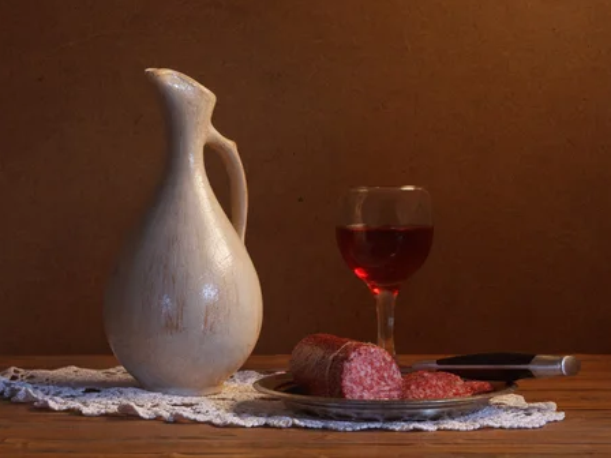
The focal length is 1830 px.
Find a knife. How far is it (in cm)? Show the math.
Pixel: (503, 365)
Endpoints: (411, 365), (580, 365)
Apparent size = 580 - 411 = 169 px
Real size ≈ 12.8 cm
Distance from the camera = focal length × real size / apparent size = 1830 × 12.8 / 169 = 138.6 cm
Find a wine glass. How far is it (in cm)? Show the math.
Pixel: (385, 243)
Endpoints: (383, 348), (386, 187)
Apparent size = √((386 - 383)² + (348 - 187)²) = 161 px
Real size ≈ 13.2 cm
Distance from the camera = focal length × real size / apparent size = 1830 × 13.2 / 161 = 150.0 cm
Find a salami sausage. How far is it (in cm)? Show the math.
Pixel: (345, 368)
Endpoints: (292, 357), (401, 380)
Apparent size = √((401 - 292)² + (380 - 357)²) = 111 px
Real size ≈ 8.2 cm
Distance from the camera = focal length × real size / apparent size = 1830 × 8.2 / 111 = 135.2 cm
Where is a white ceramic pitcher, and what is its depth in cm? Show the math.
Pixel: (186, 262)
Endpoints: (180, 393), (197, 82)
Apparent size = √((197 - 180)² + (393 - 82)²) = 311 px
Real size ≈ 24.2 cm
Distance from the camera = focal length × real size / apparent size = 1830 × 24.2 / 311 = 142.4 cm
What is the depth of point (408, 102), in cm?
183.1
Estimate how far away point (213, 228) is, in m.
1.434
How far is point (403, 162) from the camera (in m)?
1.830
